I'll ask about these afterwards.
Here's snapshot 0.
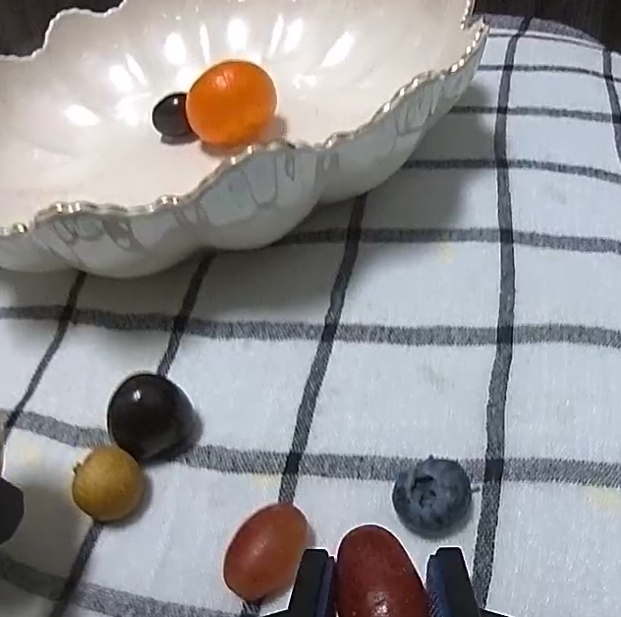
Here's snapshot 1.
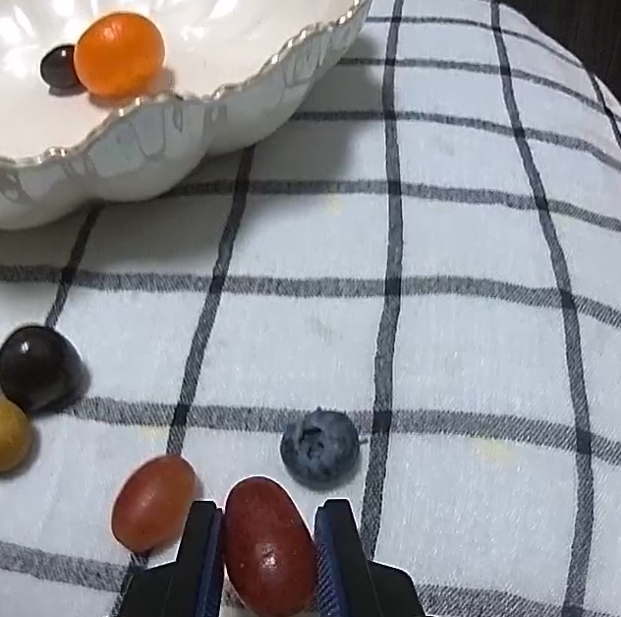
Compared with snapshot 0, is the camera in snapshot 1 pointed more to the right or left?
right
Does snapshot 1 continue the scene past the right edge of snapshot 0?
yes
